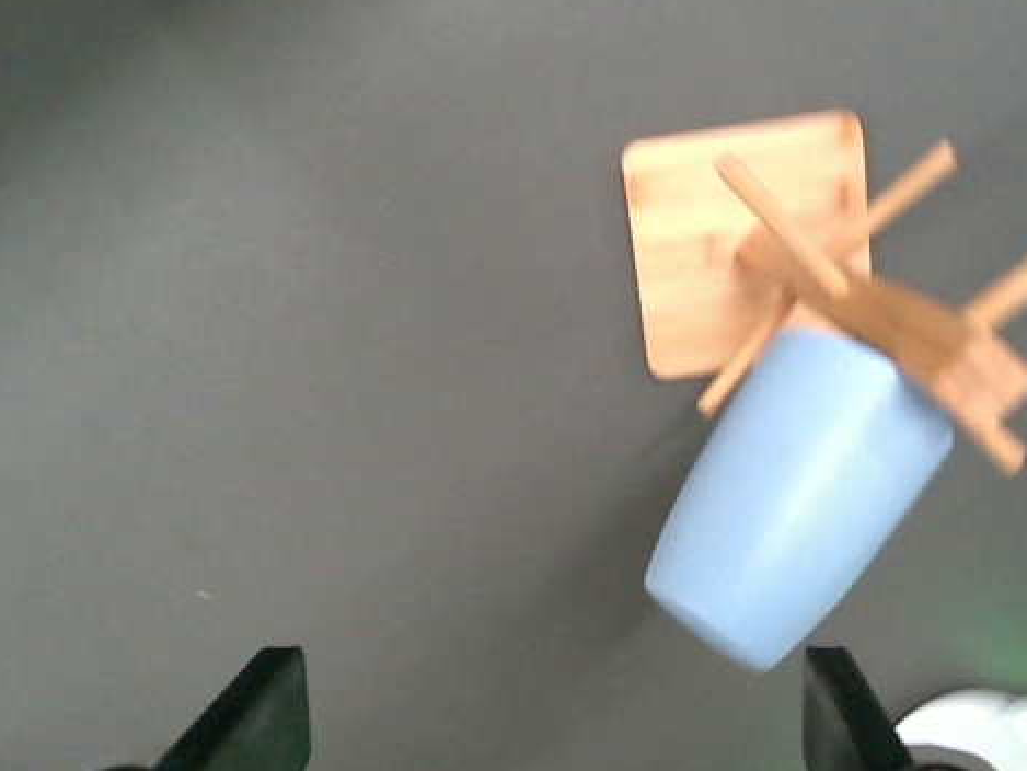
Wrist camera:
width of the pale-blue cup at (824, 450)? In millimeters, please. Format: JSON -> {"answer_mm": 67}
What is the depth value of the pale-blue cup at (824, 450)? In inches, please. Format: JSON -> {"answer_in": 11.0}
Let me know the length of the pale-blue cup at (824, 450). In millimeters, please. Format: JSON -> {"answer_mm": 112}
